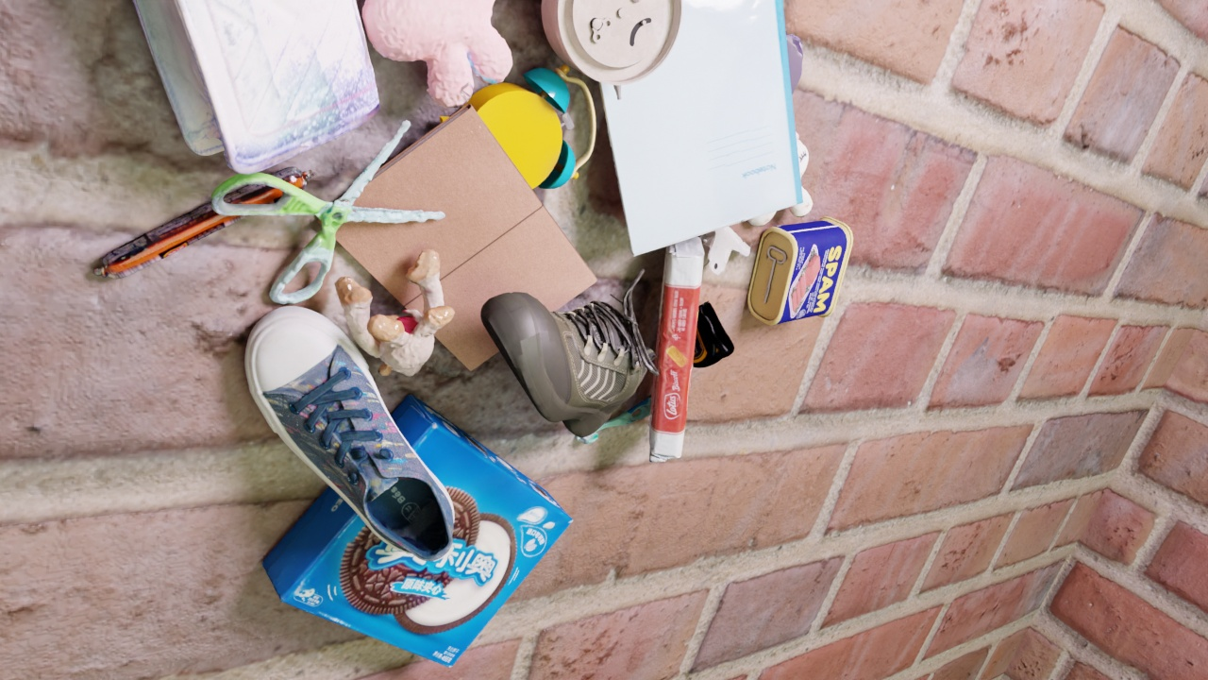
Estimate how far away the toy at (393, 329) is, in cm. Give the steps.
Opposite edges: (351, 278), (382, 374)
Physical span across the line of sight ≈ 8.1 cm
Span in the image = sqrt((382 - 351)^2 + (374 - 278)^2) = 101 px
Focal length ≈ 870 px
Distance = focal length * physical span / span in the image = 870 * 8.1 / 101 = 69.8 cm
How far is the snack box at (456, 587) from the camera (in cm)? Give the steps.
Opposite edges: (488, 448), (339, 625)
Physical span across the line of sight ≈ 21.8 cm
Span in the image = sqrt((488 - 339)^2 + (625 - 448)^2) = 231 px
Distance = focal length * physical span / span in the image = 870 * 21.8 / 231 = 82.1 cm
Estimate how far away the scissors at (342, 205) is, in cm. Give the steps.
Opposite edges: (211, 199), (410, 124)
Physical span across the line of sight ≈ 15.2 cm
Span in the image = sqrt((410 - 211)^2 + (199 - 124)^2) = 213 px
Distance = focal length * physical span / span in the image = 870 * 15.2 / 213 = 62.1 cm
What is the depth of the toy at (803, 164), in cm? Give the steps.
Opposite edges: (799, 135), (748, 222)
Physical span across the line of sight ≈ 10.6 cm
Span in the image = sqrt((799 - 748)^2 + (222 - 135)^2) = 101 px
Distance = focal length * physical span / span in the image = 870 * 10.6 / 101 = 91.3 cm
